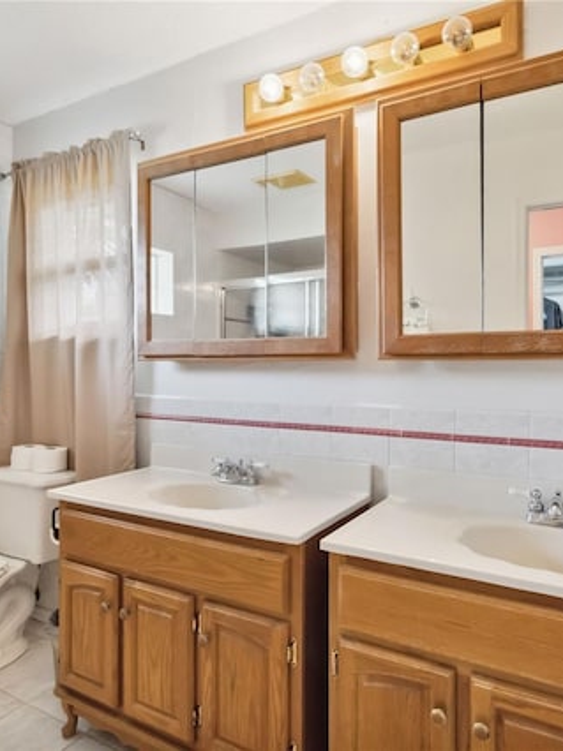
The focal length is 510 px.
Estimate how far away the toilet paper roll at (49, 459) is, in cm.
230.1
